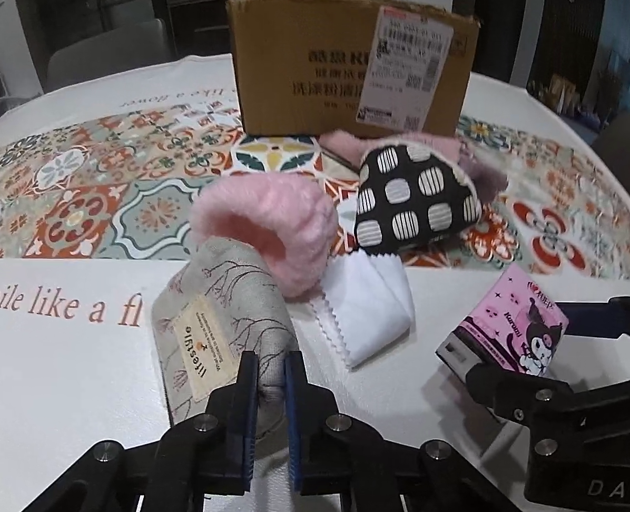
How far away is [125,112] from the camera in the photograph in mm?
392

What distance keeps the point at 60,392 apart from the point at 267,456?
133 mm

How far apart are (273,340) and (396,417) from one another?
0.278 feet

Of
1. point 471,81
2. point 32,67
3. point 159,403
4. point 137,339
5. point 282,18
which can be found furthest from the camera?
point 32,67

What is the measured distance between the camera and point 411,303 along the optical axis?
19.5 centimetres

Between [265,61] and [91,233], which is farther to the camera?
[265,61]

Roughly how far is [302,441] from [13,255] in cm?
31.2

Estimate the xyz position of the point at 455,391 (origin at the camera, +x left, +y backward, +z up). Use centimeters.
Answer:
(-8.3, -16.1, -7.4)

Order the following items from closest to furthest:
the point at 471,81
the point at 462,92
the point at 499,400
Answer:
the point at 499,400
the point at 462,92
the point at 471,81

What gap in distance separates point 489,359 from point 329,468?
9.4 cm

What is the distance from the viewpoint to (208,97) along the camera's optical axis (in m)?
0.406

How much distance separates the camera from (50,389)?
13.8cm

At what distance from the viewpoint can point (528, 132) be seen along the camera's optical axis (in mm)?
418

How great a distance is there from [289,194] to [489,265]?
0.165 m

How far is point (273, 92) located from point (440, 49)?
16.8 cm

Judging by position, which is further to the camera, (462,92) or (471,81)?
(471,81)

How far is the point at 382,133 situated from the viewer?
0.321 meters

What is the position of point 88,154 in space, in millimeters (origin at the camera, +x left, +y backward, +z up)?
(273, -314, 133)

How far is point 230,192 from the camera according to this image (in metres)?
0.159

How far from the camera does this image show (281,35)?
236mm

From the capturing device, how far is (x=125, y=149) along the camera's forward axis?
31.4 cm

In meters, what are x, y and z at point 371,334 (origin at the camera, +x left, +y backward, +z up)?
(-0.031, -0.167, -0.041)

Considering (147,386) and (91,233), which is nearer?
(147,386)
